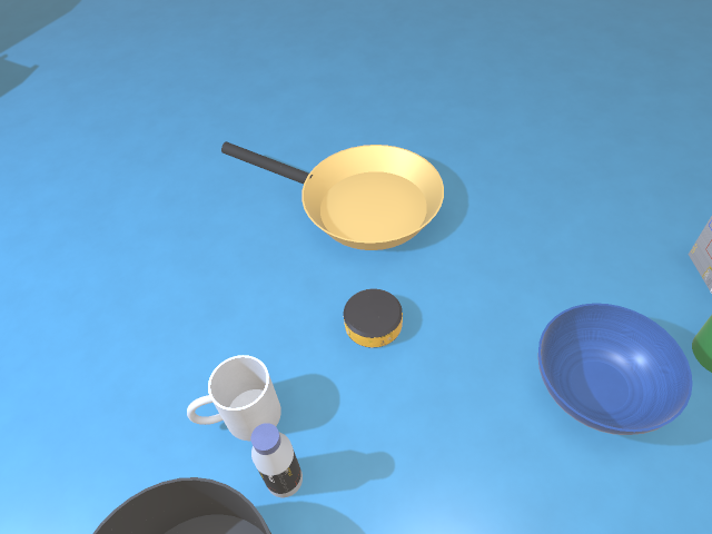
The bottle at column 276, row 461 appears at a camera distance of 605 millimeters.
Going straight from the bowl at column 614, row 369 to the mug at column 237, row 392 covers 510 millimeters.
From the lens, the bowl at column 614, row 369 is about 757 millimeters away.
Measured from the camera, the pan at column 363, row 193 is 1005 millimeters away.
From where the picture was taken, the point at column 248, row 180 is about 1050 millimeters away.
